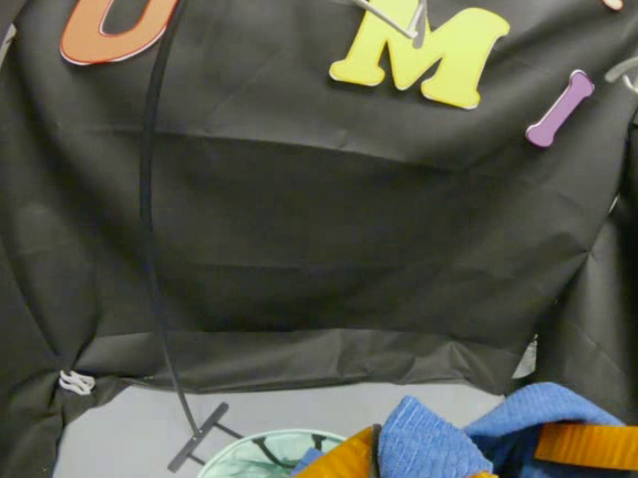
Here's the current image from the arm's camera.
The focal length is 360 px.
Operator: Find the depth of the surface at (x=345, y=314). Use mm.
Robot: About 987 mm.
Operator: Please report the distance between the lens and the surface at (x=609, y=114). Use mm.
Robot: About 663 mm.
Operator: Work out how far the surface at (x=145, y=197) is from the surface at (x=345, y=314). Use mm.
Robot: About 713 mm.
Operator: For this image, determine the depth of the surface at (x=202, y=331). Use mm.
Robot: About 929 mm.
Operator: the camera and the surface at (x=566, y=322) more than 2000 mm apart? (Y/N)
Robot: N.
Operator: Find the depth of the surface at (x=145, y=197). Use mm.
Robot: About 418 mm.
